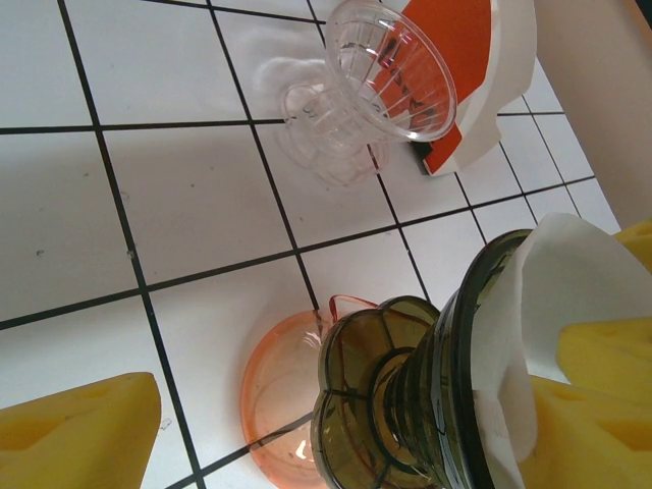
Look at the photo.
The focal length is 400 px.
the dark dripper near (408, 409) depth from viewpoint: 13.5 cm
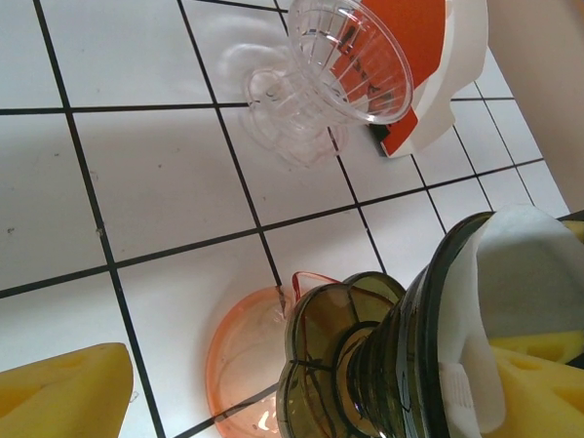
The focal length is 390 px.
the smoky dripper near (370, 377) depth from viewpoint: 13.5 cm
